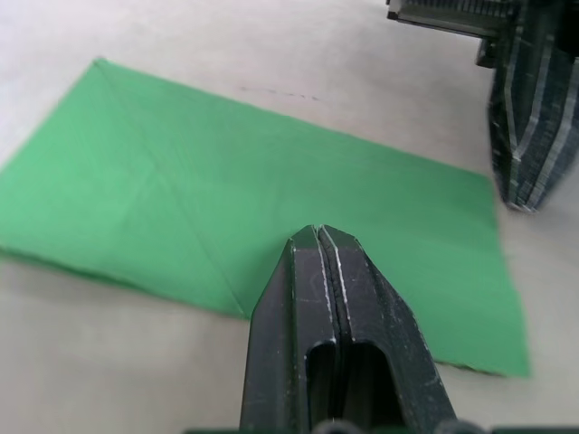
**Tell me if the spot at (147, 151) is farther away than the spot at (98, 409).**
Yep

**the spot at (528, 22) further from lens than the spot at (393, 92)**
Nope

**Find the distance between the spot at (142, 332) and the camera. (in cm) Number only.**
8.3

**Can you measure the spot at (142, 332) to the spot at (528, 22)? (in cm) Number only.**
14.7

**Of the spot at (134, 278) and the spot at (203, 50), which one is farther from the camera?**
spot at (203, 50)

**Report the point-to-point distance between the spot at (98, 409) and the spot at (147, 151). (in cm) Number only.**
6.8

